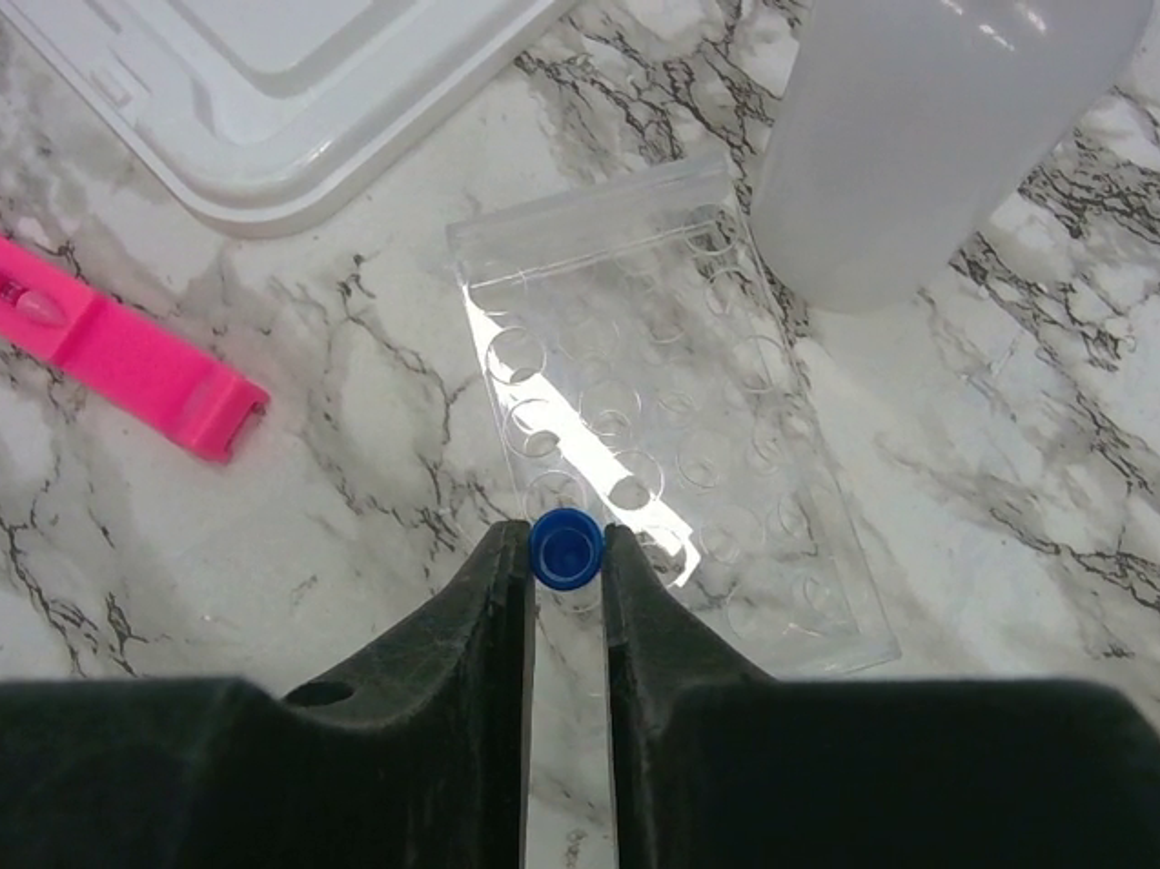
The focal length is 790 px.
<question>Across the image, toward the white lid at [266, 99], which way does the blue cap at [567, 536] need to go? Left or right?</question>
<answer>left</answer>
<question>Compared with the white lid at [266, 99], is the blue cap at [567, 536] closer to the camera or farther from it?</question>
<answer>closer</answer>
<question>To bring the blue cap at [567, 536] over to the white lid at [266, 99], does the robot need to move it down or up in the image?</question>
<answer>up</answer>
